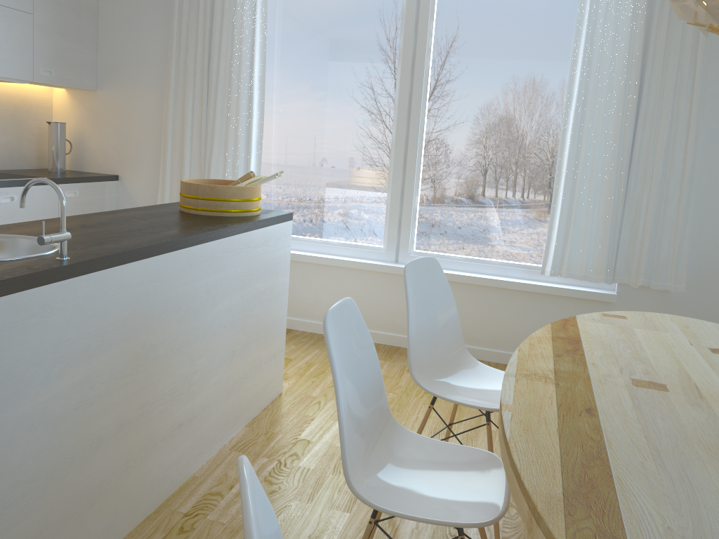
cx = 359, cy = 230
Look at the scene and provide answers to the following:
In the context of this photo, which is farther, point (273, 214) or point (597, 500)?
point (273, 214)

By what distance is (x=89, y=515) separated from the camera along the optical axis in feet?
6.01

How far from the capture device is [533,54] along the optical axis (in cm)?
378

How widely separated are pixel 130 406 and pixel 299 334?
7.50ft

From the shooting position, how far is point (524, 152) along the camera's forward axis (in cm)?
386

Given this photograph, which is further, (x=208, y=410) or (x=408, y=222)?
(x=408, y=222)

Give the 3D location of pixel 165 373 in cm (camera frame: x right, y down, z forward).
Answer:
(-67, 50, 214)

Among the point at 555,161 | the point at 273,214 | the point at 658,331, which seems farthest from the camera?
the point at 555,161

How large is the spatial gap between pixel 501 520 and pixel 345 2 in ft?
10.4

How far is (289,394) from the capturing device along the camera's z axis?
10.6ft

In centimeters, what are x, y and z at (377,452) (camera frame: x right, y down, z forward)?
(5, 62, 173)

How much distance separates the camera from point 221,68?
4.15 m

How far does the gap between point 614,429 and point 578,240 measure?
7.81ft

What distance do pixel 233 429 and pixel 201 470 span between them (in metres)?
0.30

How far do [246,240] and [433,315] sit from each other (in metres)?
0.85

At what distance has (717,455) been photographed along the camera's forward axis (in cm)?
131

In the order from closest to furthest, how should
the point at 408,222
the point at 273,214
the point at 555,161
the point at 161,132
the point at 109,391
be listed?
the point at 109,391 < the point at 273,214 < the point at 555,161 < the point at 408,222 < the point at 161,132

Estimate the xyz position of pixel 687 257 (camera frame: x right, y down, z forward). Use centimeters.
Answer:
(189, 16, 359)

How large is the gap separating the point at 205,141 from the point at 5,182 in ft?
4.06

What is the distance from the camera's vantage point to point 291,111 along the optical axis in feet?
13.9

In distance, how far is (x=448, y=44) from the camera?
3912 millimetres

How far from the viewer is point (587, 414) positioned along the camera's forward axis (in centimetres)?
147

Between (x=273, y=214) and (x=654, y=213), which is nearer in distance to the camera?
(x=273, y=214)
